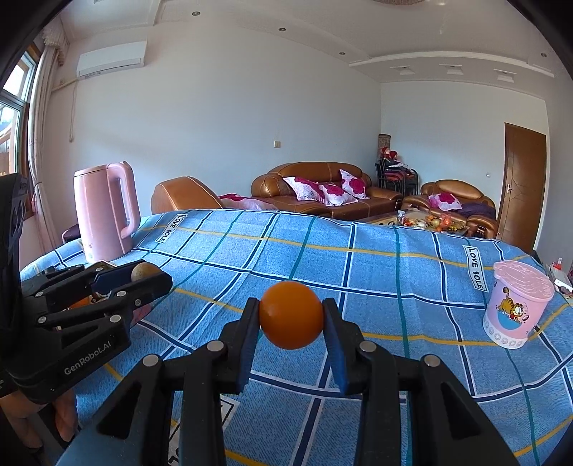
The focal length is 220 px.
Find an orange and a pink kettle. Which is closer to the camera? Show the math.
Orange: at (291, 317), depth ≈ 10.3 cm
Pink kettle: at (108, 214), depth ≈ 35.6 cm
Comparison: 10.3 < 35.6
Answer: orange
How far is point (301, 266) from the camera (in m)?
0.332
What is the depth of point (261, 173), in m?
2.651
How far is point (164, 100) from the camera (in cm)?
165.3
